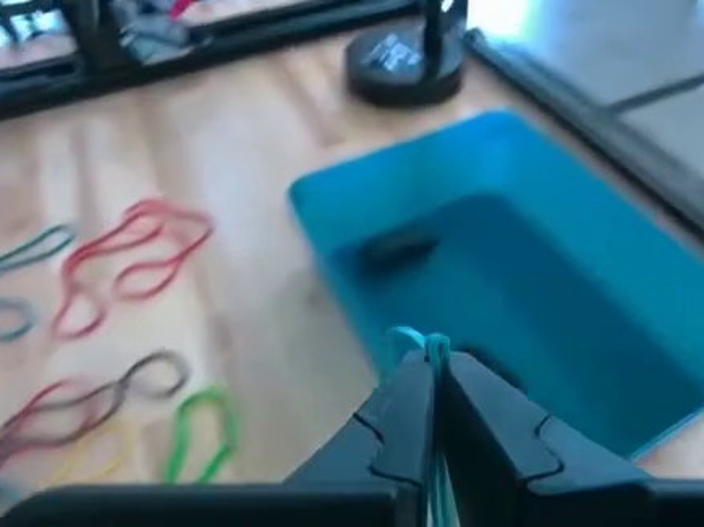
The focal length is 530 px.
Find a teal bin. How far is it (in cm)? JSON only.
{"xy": [483, 244], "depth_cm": 40.2}
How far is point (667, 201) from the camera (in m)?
0.41
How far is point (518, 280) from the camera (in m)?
0.38
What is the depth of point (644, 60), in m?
2.33
